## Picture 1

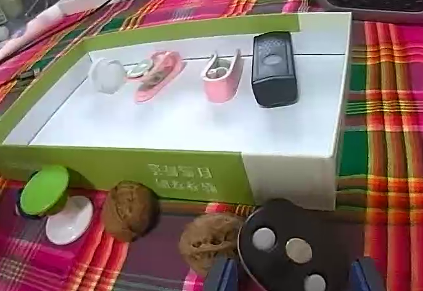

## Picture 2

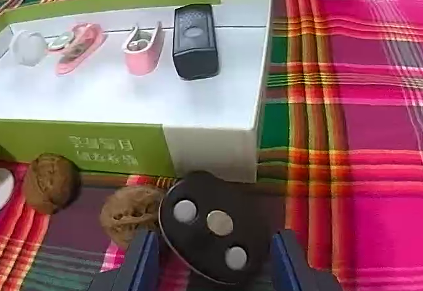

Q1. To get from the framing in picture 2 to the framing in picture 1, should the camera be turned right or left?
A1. Left

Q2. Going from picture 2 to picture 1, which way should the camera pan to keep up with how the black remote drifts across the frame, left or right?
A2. Right

